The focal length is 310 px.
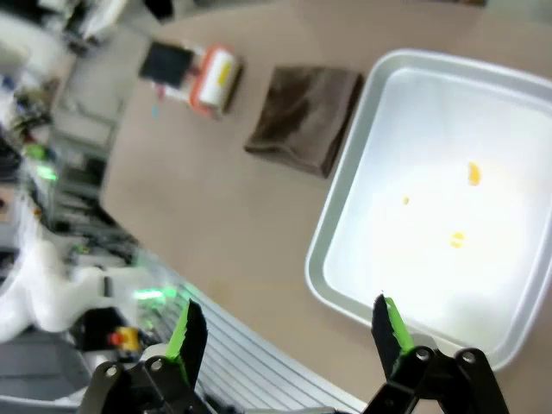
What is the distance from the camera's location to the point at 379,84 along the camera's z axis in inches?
15.77

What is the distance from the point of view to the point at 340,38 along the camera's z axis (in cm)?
46.0

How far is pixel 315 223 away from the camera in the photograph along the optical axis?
0.450 metres

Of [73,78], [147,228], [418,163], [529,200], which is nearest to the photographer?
[529,200]

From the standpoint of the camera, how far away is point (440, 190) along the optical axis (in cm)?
35.0

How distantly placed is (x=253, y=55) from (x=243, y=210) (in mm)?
309

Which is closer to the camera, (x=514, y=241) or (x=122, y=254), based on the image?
(x=514, y=241)

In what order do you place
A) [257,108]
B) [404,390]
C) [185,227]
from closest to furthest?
[404,390]
[257,108]
[185,227]

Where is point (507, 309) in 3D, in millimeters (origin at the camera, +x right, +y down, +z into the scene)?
(267, 111, 282)

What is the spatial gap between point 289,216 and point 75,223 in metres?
2.189

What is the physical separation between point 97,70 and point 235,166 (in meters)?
4.001

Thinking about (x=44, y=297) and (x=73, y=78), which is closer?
(x=44, y=297)

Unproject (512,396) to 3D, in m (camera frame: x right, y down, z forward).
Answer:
(0.285, 0.220, 0.252)

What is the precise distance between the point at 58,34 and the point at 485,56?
4.931m

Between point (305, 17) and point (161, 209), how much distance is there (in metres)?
0.500

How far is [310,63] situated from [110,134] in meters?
3.000

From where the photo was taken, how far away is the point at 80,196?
2054 mm

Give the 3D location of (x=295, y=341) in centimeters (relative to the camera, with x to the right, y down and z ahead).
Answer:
(2.9, 19.3, 44.4)

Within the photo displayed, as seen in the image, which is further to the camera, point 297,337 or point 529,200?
point 297,337

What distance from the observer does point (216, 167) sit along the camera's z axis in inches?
23.07

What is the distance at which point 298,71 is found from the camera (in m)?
0.487

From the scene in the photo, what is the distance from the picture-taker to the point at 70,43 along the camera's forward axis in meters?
3.422

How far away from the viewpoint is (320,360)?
1.365 ft
